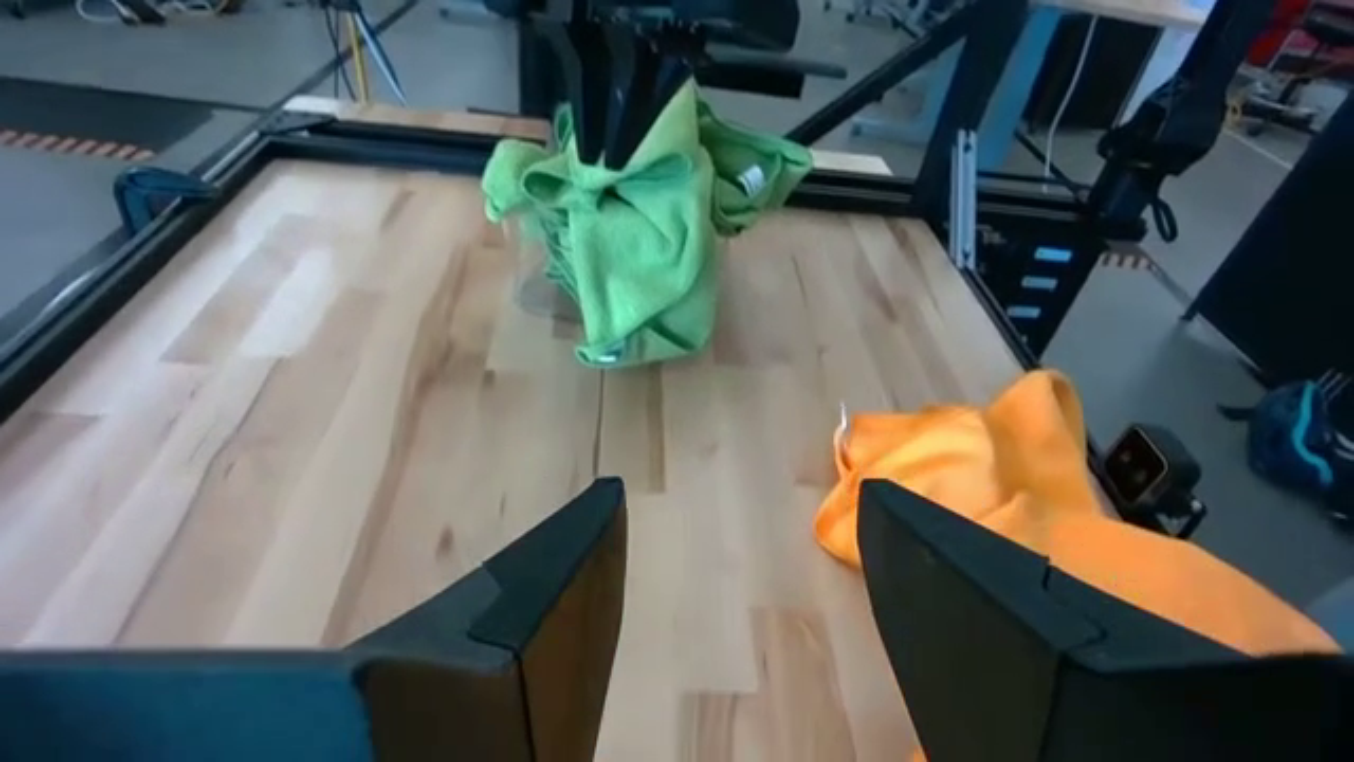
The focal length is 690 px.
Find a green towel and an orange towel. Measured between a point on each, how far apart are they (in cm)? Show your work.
Green towel: pixel (631, 223), depth ≈ 45.6 cm
Orange towel: pixel (989, 462), depth ≈ 41.6 cm
Difference across the image ≈ 26.9 cm
Depth difference = 45.6 − 41.6 = 4.0 cm
Straight-line distance = √(difference across the image² + depth difference²) = √(26.9² + 4.0²) = 27.2 cm
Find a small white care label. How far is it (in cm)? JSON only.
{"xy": [754, 178], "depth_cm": 52.4}
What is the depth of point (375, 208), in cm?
66.6
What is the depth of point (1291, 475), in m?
1.822
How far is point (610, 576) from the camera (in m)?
0.090
